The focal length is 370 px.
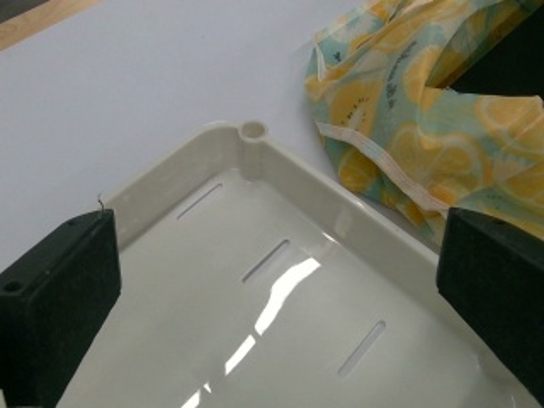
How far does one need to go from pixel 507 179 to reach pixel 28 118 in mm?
295

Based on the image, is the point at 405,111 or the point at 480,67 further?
the point at 480,67

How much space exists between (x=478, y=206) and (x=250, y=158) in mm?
113

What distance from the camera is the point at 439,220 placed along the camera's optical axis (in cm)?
18.9

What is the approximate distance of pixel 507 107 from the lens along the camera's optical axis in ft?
0.463

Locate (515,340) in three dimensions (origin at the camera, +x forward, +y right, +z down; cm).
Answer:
(7.7, 4.8, 2.7)

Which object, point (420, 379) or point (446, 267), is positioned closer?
point (446, 267)

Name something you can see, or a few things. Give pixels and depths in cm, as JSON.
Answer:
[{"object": "cloth", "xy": [403, 94], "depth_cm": 16.7}]

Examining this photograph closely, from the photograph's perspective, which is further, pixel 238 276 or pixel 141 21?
pixel 141 21

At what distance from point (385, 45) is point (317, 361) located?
16.0cm

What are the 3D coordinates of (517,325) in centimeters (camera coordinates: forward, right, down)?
(7.6, 4.8, 2.4)

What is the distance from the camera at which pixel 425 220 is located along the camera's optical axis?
198 millimetres

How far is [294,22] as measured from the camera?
1.039ft

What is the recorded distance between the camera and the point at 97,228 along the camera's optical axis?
0.081 metres

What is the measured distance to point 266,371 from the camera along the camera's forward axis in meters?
0.171

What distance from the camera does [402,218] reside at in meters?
0.217

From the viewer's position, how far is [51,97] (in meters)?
0.267

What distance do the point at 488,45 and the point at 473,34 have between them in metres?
0.028
